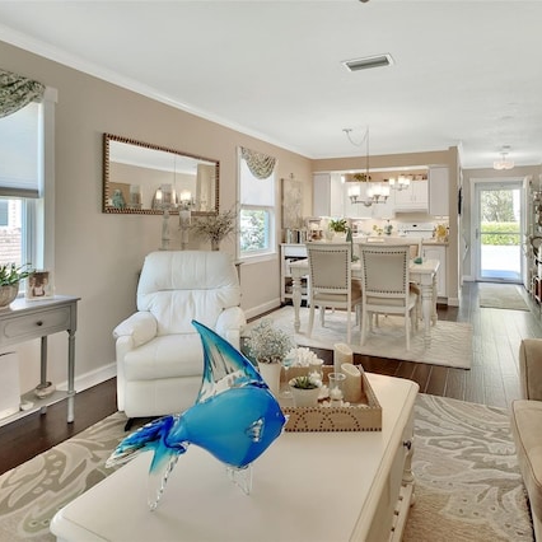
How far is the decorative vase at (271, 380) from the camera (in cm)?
162.3
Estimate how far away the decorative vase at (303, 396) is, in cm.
148.9
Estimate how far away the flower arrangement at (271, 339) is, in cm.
161.6
